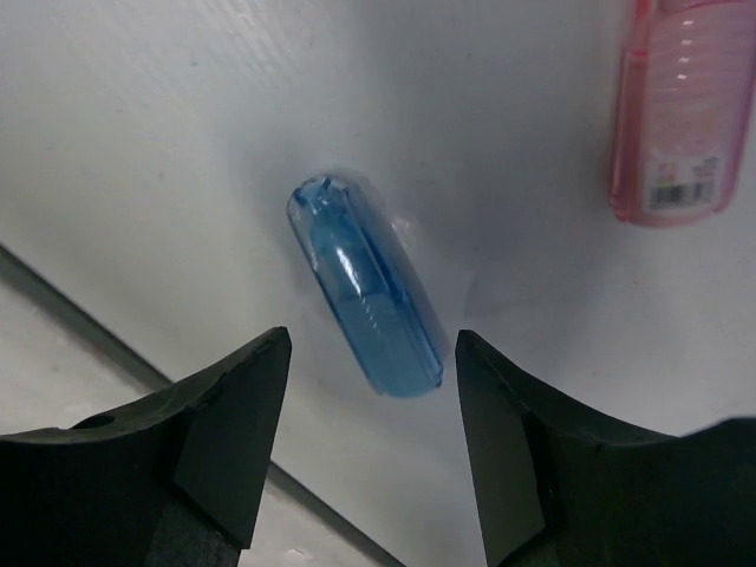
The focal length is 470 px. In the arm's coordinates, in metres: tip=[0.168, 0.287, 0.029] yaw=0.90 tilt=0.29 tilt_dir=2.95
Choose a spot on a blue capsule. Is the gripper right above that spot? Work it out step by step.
Blue capsule: at (366, 289)
Spot straight below the gripper: (372, 330)
Offset right in the image: about -0.001 m
Offset up in the image: about 0.016 m
Image right, in the arm's axes = (cos(yaw), sin(yaw)) = (cos(0.90), sin(0.90)) = (0.622, 0.783)
Image up, in the arm's axes = (-sin(yaw), cos(yaw)) = (-0.783, 0.622)
Move = offset right * image right + offset up * image up = -0.001 * (0.622, 0.783) + 0.016 * (-0.783, 0.622) = (-0.013, 0.009) m
Target = tip + move = (0.168, 0.287) + (-0.013, 0.009) = (0.155, 0.296) m
Distance to move = sqrt((-0.013)^2 + 0.009^2) = 0.016 m
Lined up (within 0.02 m)? 0.016 < 0.02, so yes
